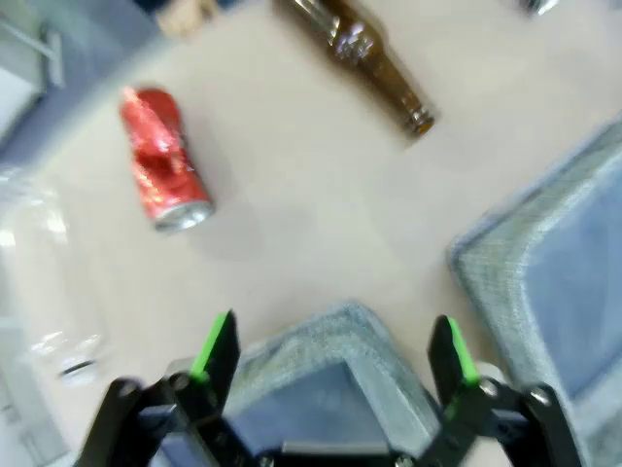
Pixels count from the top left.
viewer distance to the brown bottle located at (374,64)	245 mm
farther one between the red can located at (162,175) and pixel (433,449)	the red can located at (162,175)
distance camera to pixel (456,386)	101 mm
